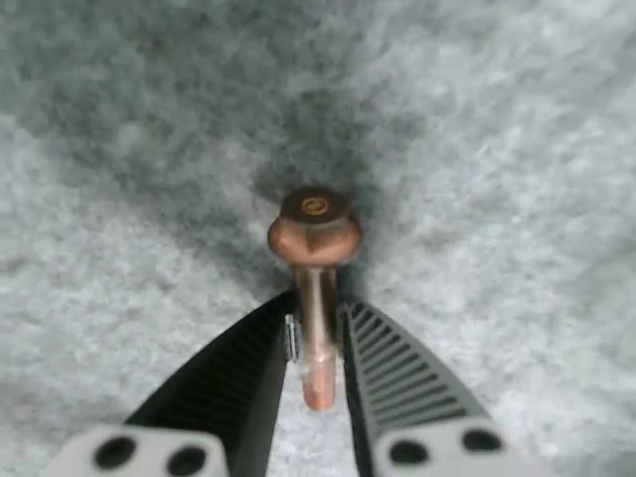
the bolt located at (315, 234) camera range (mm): 103
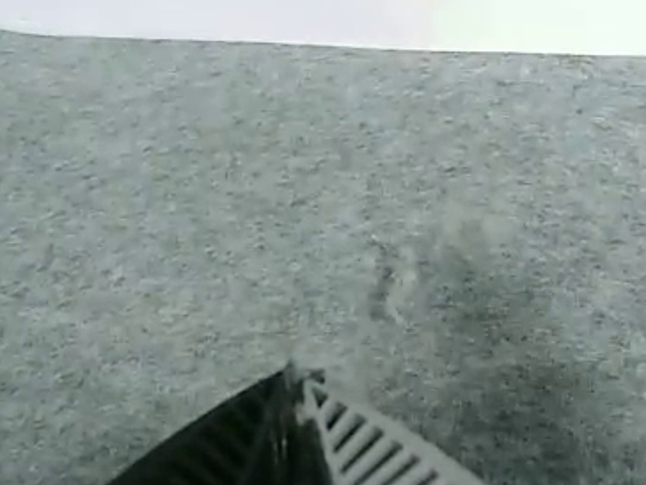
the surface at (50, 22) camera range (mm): 515
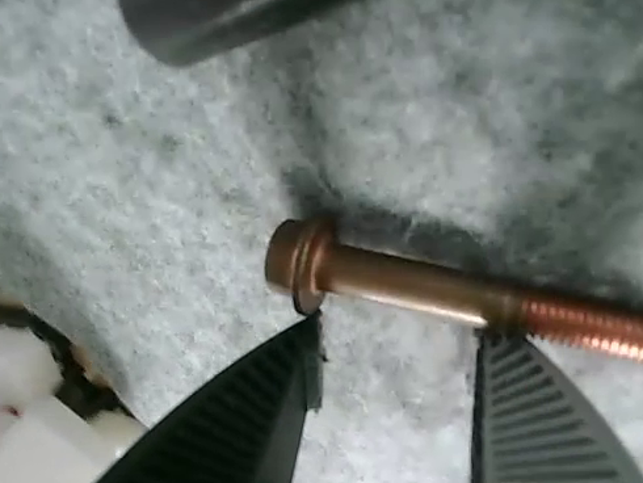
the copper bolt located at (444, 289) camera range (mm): 122
